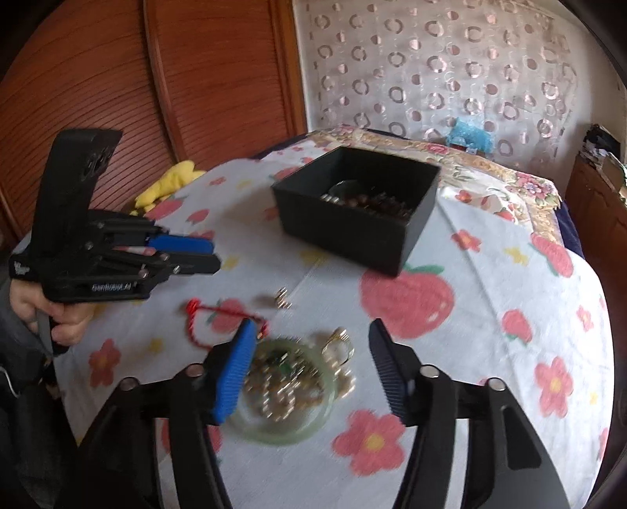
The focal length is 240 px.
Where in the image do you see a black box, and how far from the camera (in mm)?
(345,231), 190 mm

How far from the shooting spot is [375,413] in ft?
0.399

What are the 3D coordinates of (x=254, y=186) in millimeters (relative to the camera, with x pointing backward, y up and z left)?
(-341, 116, 86)

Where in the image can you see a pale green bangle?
[286,433]

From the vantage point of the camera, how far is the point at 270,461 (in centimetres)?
10.6

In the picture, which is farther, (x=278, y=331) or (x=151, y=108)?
(x=151, y=108)

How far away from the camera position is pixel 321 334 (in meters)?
0.166

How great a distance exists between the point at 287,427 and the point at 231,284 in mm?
131

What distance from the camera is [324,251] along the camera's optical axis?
0.224 metres

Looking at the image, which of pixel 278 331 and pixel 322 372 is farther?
pixel 278 331

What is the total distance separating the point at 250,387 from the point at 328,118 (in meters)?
2.334

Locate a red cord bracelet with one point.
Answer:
(220, 311)

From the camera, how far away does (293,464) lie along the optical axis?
104 mm

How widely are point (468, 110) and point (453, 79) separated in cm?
26.8

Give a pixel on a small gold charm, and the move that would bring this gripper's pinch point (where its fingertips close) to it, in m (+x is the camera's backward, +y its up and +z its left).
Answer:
(283, 300), offset (-0.059, 0.008, 0.024)

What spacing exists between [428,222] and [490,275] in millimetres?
92

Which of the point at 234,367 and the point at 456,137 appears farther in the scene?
the point at 456,137

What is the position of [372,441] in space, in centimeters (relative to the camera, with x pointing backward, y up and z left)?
(-10.9, -10.3, -3.5)

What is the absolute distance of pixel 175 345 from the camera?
0.167 metres

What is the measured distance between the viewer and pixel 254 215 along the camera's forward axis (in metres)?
0.282

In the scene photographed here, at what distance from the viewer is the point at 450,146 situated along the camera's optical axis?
143.1 cm

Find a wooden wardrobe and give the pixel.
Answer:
[98,78]
